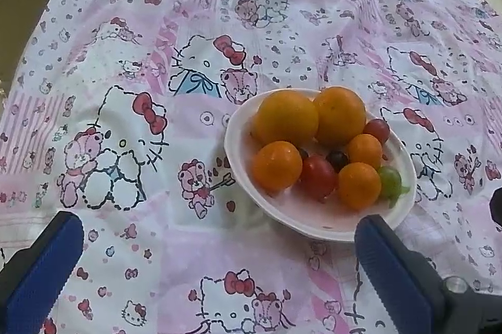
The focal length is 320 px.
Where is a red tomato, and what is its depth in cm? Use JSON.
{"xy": [319, 179], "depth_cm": 27.3}
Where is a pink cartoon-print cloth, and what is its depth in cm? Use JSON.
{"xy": [200, 320], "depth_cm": 19.4}
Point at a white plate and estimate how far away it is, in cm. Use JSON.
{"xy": [327, 221], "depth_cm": 25.8}
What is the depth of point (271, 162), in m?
0.267
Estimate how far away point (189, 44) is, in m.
0.421
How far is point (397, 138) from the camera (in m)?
0.318
